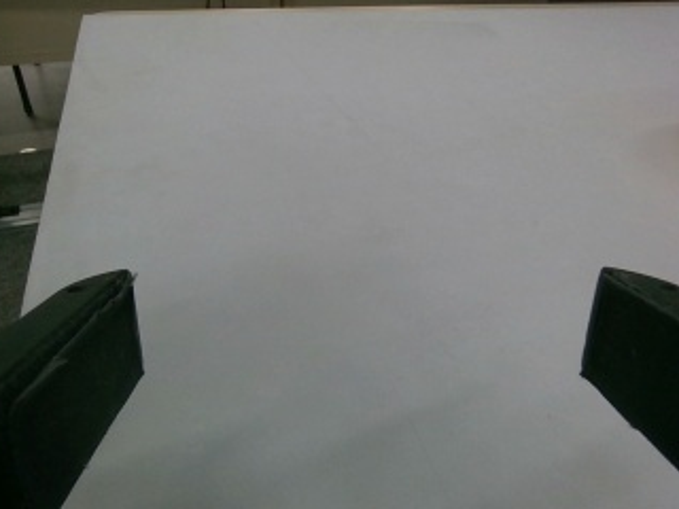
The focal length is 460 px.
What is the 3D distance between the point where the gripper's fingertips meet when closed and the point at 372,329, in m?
0.051

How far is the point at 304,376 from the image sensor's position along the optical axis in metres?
0.143

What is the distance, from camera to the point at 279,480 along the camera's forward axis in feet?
0.394

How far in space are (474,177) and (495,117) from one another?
0.236ft

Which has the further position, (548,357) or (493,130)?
(493,130)

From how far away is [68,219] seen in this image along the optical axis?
18.1 centimetres

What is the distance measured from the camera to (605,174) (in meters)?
0.248

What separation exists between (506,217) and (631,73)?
0.240 meters

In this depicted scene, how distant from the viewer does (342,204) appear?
0.208m

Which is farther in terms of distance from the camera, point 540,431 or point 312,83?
point 312,83

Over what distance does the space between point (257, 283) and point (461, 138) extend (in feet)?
0.508

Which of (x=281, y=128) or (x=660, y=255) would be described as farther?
(x=281, y=128)

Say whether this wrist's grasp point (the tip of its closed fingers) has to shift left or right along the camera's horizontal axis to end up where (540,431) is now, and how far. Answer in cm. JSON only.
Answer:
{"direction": "right", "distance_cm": 5.4}

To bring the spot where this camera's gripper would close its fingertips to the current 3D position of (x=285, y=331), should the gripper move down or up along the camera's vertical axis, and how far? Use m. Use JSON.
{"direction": "down", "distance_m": 0.020}

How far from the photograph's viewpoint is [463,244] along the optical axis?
0.197m

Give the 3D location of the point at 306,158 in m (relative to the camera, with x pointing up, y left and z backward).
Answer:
(0.049, 0.017, -0.232)

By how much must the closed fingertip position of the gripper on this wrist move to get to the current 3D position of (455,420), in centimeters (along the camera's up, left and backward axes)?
(-4.3, -3.0, -2.5)

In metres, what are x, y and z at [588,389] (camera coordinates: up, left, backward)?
(-0.043, -0.079, -0.150)

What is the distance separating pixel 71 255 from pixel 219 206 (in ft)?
0.201

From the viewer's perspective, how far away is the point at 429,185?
22.6cm

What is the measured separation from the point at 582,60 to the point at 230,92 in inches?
11.09

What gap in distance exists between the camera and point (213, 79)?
28.3 cm

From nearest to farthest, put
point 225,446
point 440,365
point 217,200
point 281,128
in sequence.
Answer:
point 225,446 < point 440,365 < point 217,200 < point 281,128

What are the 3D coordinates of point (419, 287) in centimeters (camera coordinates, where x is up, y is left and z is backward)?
(-1.2, -3.0, -17.6)

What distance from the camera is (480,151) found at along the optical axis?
0.254m

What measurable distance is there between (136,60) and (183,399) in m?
0.249

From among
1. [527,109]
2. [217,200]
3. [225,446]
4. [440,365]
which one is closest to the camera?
[225,446]
